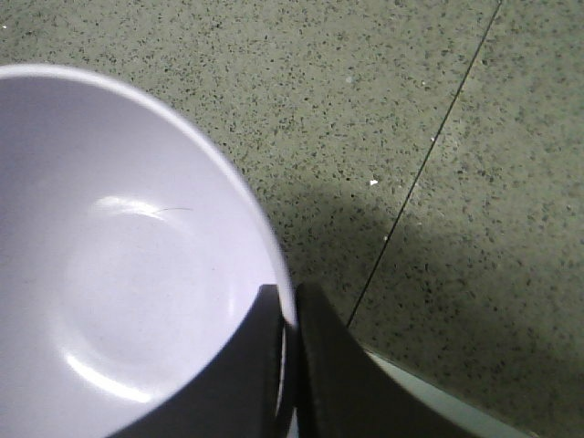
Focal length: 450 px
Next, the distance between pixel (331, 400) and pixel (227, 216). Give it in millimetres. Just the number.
77

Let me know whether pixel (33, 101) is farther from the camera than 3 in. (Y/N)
Y

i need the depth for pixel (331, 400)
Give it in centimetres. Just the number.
6.8

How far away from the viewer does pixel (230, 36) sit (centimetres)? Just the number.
30.7

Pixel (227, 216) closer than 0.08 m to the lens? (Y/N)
N

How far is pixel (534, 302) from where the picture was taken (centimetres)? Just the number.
22.0

